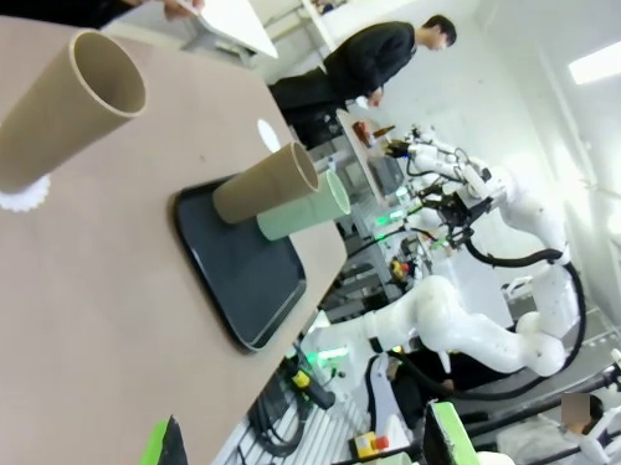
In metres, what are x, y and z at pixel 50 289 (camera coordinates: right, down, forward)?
(-0.241, 0.050, 0.371)

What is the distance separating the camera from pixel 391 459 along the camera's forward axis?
743 mm

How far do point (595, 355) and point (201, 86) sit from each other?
4.265 m

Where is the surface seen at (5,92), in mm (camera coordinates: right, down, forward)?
(-323, -158, 394)

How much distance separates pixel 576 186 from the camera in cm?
433.1

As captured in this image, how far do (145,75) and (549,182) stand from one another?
5.452 metres

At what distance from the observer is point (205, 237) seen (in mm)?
656

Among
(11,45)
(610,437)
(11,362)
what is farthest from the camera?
(610,437)

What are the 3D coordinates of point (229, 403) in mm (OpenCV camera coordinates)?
(-102, 217, 542)

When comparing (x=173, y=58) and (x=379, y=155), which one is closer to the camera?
(x=173, y=58)

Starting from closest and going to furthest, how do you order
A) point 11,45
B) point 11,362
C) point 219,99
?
point 11,362 < point 11,45 < point 219,99

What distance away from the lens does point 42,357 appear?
332 millimetres

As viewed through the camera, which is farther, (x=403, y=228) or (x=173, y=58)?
(x=403, y=228)

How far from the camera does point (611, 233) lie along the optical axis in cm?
380.1

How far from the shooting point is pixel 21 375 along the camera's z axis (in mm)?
306

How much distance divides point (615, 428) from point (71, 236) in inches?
62.02

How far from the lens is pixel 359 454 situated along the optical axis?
3.705 ft

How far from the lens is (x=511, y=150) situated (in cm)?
519.3

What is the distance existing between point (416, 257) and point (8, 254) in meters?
2.840

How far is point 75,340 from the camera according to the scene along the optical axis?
374 millimetres

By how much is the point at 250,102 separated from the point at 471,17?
16.533 feet

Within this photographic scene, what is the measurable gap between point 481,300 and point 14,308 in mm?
2498

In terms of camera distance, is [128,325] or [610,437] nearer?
[128,325]
